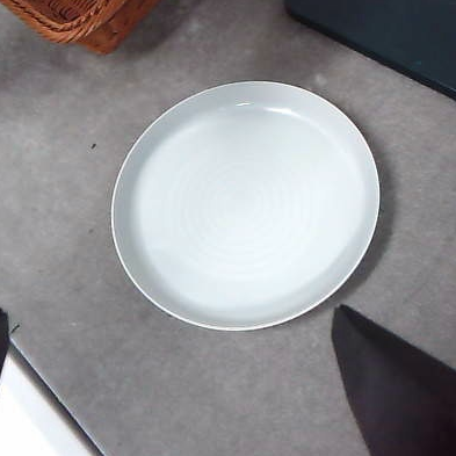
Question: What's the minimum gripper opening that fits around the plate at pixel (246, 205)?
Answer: 185 mm or so.

